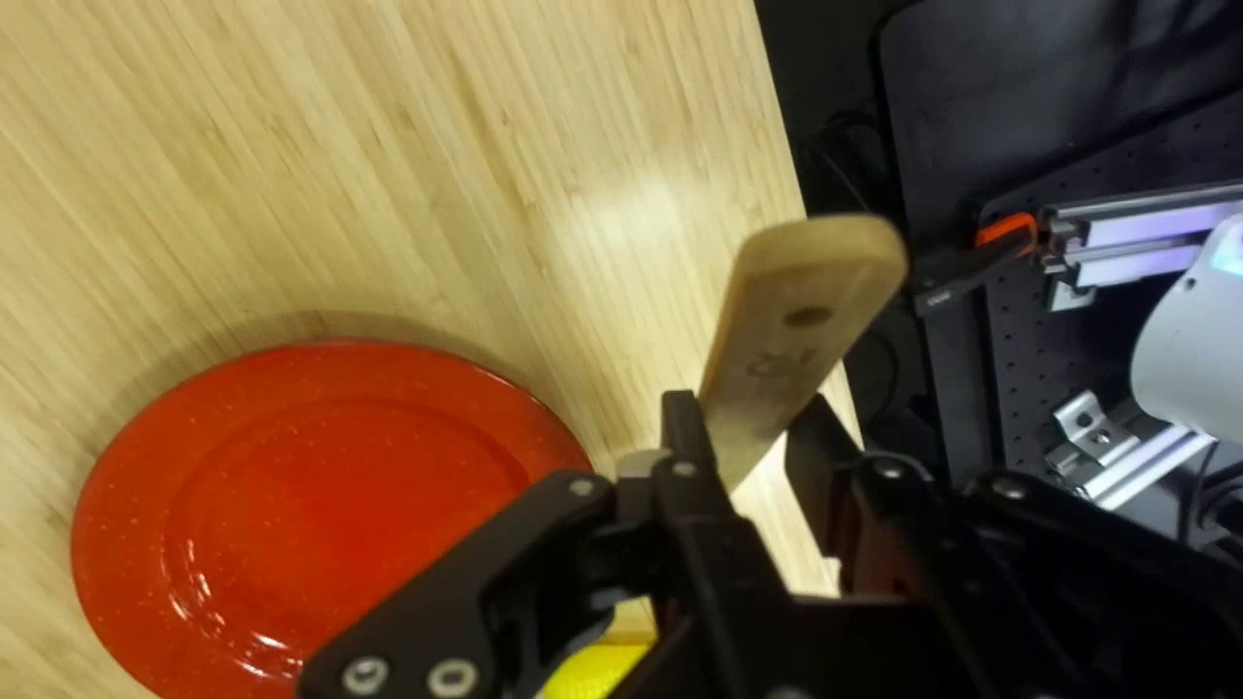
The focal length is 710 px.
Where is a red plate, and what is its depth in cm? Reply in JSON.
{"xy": [295, 479], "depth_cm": 36.3}
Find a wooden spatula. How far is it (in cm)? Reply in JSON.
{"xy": [809, 331], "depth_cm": 13.0}
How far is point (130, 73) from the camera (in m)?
0.276
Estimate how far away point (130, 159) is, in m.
0.288
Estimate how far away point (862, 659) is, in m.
0.085
